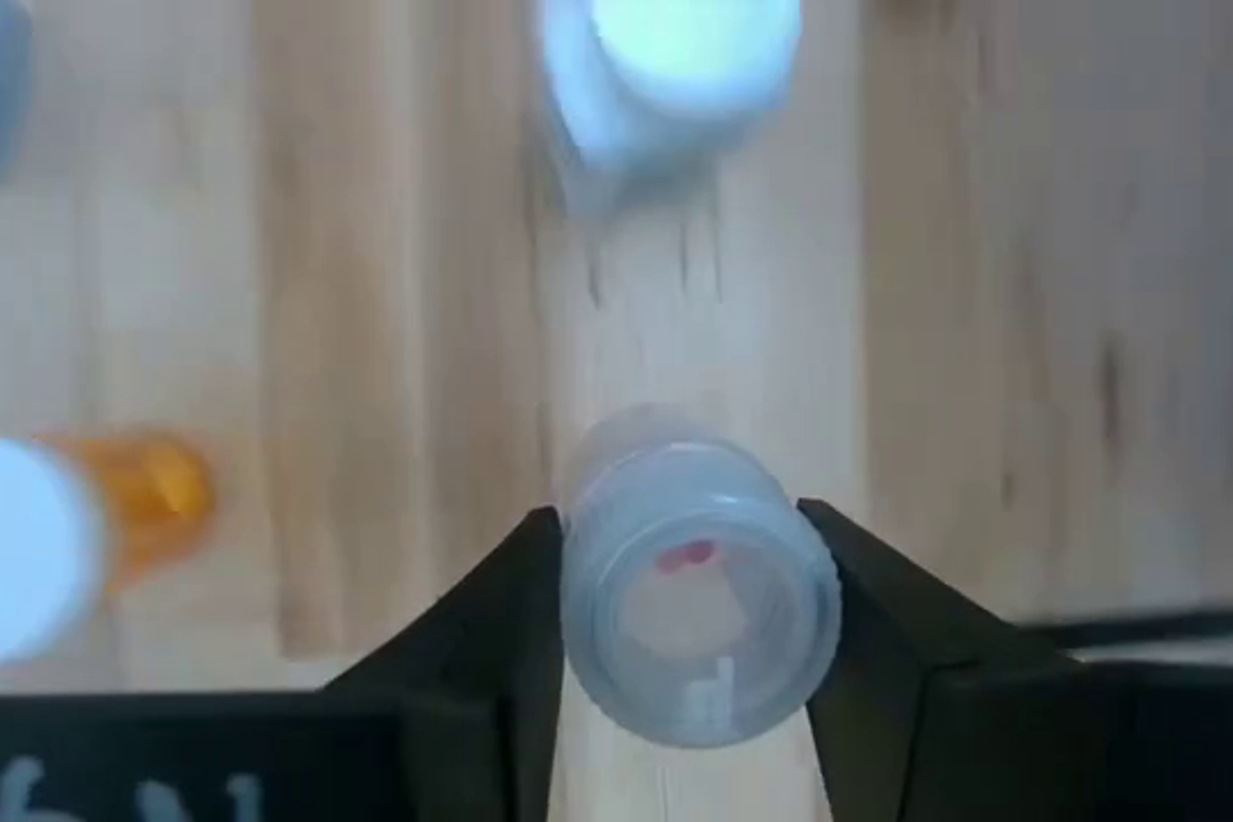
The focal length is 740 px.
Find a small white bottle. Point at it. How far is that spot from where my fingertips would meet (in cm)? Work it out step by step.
Where the fingertips would meet: pixel (660, 544), depth ~ 10.9 cm
Small white bottle: pixel (667, 69), depth ~ 13.1 cm
Forward = object depth - fingertip depth = 13.1 - 10.9 = 2.2 cm
Right of the fingertips ~ 0.3 cm
Down from the fingertips ~ -8.0 cm
Straight-line distance = sqrt(forward**2 + right**2 + down**2) = sqrt(2.2**2 + 0.3**2 + (-8.0)**2) = 8.3 cm
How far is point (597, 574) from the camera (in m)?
0.086
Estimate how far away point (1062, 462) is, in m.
0.232
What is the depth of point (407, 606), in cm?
21.3
